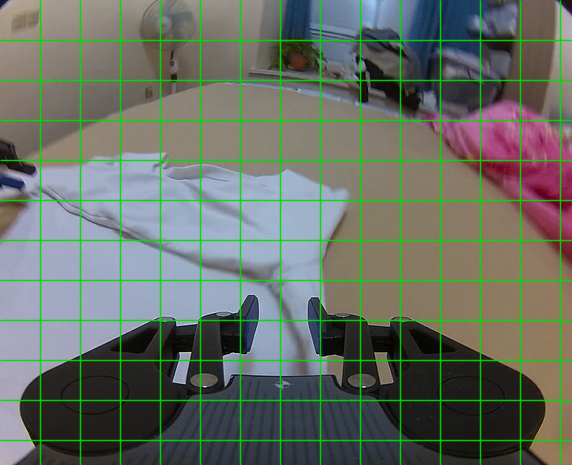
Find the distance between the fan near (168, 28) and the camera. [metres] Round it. 1.31 metres
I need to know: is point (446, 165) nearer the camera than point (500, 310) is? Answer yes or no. No
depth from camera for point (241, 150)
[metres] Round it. 0.52 metres
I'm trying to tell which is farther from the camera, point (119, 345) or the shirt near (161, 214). The shirt near (161, 214)
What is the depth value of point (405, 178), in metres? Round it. 0.53 metres
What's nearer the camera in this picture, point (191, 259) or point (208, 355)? Point (208, 355)
